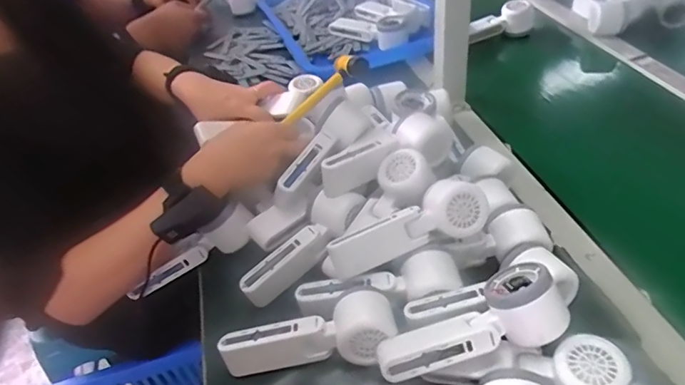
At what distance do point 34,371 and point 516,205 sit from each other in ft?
4.183

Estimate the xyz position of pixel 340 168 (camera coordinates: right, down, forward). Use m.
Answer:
(-0.002, -0.026, 0.539)

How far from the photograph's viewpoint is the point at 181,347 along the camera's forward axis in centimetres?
87.2

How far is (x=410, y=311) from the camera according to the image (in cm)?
46.7

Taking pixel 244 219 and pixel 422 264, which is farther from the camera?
pixel 244 219

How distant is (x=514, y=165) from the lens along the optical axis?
60.0cm

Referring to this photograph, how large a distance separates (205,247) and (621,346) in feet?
1.451

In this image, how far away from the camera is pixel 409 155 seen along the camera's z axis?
0.539m

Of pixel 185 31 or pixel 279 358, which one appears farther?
pixel 185 31

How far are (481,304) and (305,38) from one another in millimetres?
681

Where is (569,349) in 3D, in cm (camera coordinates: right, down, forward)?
(19.0, 13.2, 41.5)

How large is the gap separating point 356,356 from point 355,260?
0.309ft

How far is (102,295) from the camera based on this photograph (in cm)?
53.6

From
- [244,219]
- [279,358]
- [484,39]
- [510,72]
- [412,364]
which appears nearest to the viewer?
[412,364]

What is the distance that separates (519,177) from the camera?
605 mm

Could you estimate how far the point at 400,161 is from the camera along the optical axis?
1.793 feet

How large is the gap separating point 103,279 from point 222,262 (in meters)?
0.128

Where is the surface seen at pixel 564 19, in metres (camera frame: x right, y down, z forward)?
(0.462, -0.359, 1.030)

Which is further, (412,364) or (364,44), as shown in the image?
(364,44)

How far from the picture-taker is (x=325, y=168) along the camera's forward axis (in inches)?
20.94

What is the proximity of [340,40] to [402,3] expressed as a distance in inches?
6.14

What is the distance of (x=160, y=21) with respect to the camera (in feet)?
3.110

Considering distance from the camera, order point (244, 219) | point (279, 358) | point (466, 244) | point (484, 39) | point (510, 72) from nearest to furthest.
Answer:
point (279, 358) → point (466, 244) → point (244, 219) → point (484, 39) → point (510, 72)
